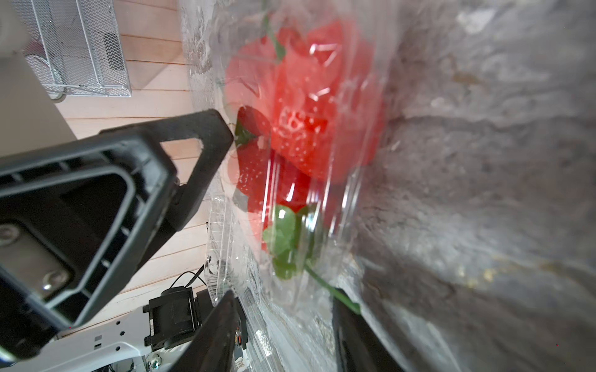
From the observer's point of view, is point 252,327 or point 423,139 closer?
point 423,139

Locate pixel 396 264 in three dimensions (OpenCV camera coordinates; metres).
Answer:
(0.041, 0.028, 0.077)

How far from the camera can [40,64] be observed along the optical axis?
1.401 ft

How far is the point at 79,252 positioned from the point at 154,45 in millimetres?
667

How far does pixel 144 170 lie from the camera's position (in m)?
0.063

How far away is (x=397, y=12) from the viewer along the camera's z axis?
61 millimetres

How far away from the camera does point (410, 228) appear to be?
0.070 m

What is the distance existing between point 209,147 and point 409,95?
0.082m

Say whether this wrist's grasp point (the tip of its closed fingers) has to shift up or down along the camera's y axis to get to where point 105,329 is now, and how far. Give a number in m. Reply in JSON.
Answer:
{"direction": "down", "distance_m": 0.155}

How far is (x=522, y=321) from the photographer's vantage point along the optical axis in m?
0.049

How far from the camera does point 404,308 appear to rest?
77 mm

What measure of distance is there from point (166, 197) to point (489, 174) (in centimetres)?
9.1

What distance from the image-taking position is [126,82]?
1.592ft

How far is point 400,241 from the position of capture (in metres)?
0.074

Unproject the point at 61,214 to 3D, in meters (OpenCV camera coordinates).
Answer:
(-0.081, 0.011, 0.075)

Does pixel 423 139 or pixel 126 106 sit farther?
pixel 126 106

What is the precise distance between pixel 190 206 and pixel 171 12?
674 mm

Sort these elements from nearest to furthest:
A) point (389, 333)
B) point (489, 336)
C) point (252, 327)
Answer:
point (489, 336), point (389, 333), point (252, 327)

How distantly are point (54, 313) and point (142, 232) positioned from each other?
0.047 meters

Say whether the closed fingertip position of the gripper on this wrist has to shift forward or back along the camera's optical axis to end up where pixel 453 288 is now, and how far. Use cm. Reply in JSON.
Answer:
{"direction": "back", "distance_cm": 3.4}

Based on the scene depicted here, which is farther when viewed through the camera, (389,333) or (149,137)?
(389,333)

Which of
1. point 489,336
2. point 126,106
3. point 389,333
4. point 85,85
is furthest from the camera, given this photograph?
point 126,106

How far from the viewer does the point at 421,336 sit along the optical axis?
7.3cm

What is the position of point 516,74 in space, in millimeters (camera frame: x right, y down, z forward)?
(49, -21, 44)

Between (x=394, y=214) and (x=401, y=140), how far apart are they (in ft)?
0.080

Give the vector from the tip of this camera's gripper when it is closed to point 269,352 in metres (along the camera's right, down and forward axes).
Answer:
(-0.020, 0.141, 0.157)

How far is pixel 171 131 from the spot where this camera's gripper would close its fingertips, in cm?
9.2
